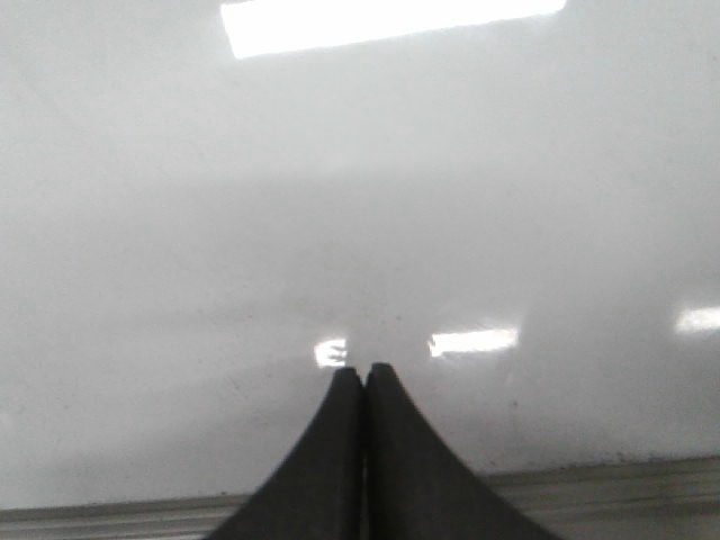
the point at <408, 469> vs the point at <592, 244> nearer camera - The point at <408, 469>.
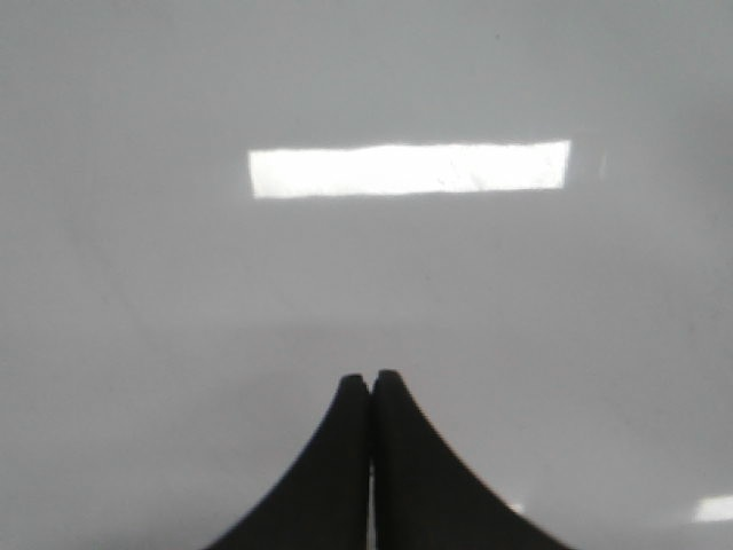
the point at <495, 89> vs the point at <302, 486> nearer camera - The point at <302, 486>.
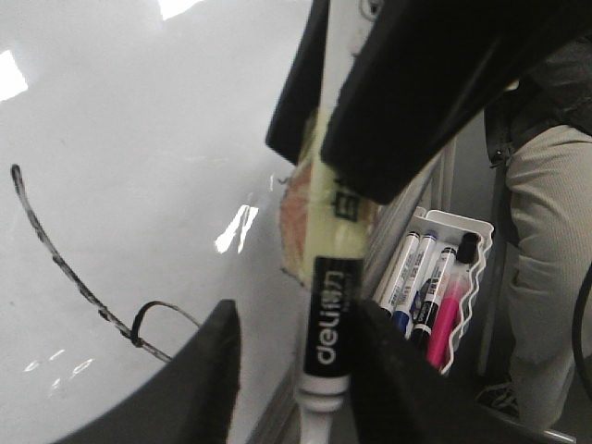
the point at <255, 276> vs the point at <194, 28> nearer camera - The point at <255, 276>.
